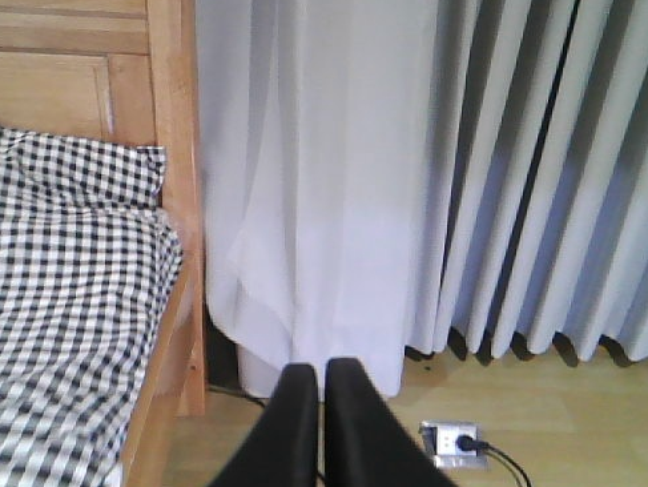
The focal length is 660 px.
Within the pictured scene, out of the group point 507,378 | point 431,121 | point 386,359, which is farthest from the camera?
point 507,378

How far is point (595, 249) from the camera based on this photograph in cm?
148.5

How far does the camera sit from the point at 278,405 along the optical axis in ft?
0.325

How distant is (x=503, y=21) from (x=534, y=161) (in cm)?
30.2

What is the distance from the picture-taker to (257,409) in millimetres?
1420

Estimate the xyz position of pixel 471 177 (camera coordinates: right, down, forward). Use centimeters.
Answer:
(29.9, -13.3, 133.7)

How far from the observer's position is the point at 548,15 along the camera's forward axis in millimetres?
1205

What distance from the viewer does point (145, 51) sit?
1.009 meters

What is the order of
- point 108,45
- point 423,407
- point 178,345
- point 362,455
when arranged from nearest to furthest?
point 362,455, point 108,45, point 178,345, point 423,407

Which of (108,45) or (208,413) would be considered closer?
(108,45)

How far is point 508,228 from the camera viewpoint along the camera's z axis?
55.31 inches

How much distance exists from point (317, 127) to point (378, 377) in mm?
551

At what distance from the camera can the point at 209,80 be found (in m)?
1.142

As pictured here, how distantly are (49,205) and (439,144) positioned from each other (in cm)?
72.2

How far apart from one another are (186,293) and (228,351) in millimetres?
333

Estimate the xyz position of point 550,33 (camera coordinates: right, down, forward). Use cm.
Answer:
(40.9, -37.9, 120.3)

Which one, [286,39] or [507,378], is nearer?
[286,39]

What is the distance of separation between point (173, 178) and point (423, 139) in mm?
445

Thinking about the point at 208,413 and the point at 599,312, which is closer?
the point at 208,413

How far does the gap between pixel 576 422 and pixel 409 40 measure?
35.74 inches

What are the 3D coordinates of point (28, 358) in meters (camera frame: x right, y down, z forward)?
(-0.319, 0.125, 0.715)

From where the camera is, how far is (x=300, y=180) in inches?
45.52

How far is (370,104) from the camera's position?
1156 millimetres
